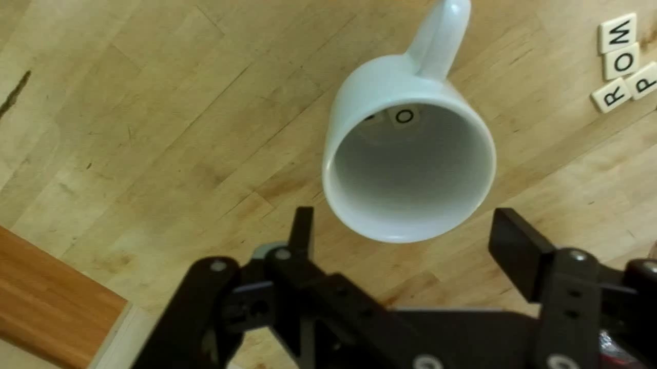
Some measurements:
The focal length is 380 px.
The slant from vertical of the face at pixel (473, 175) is 8 degrees.
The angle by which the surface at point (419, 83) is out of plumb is 3 degrees.
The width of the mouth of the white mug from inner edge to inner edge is 75 mm.
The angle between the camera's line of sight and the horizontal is 57 degrees.
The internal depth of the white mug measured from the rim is 91 mm.
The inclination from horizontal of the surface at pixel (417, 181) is 90 degrees.
